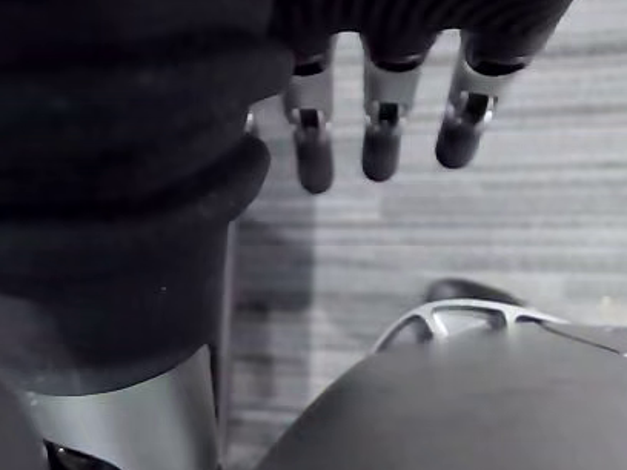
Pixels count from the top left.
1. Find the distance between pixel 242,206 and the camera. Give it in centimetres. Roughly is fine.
6 centimetres
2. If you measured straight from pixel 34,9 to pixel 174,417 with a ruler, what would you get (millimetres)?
55 millimetres
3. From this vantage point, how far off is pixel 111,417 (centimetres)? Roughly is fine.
6 centimetres
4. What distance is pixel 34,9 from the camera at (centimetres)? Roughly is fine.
4 centimetres
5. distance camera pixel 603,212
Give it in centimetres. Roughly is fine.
50 centimetres
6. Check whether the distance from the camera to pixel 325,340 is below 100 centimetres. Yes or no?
Yes
